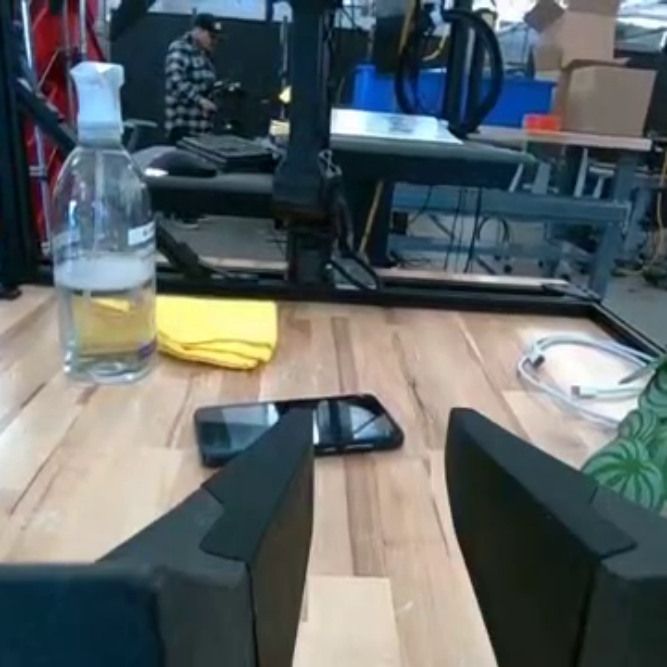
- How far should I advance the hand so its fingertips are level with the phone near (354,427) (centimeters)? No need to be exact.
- 31 centimeters
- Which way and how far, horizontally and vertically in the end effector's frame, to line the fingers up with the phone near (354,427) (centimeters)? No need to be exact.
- right: 1 centimeter; down: 17 centimeters
